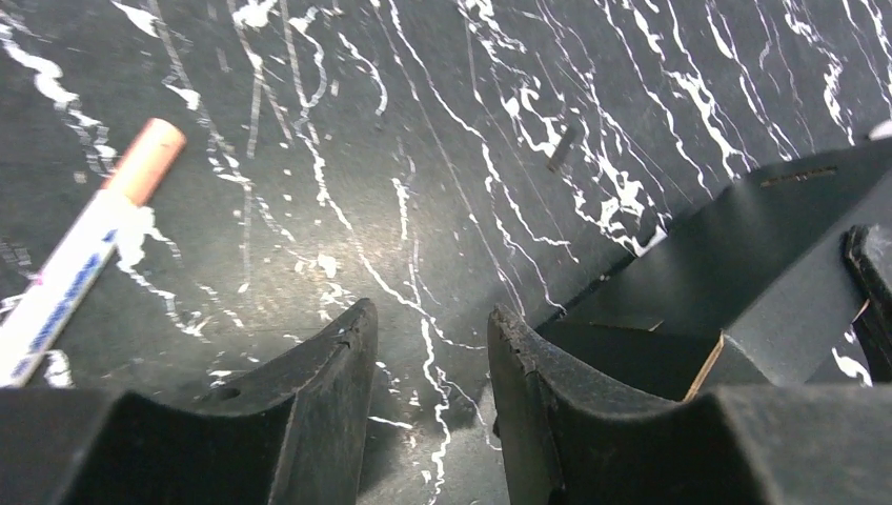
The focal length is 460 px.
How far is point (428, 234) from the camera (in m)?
0.20
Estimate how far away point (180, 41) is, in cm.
17.5
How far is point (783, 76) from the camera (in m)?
0.34
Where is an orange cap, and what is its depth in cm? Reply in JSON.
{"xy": [143, 163], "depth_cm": 15.5}
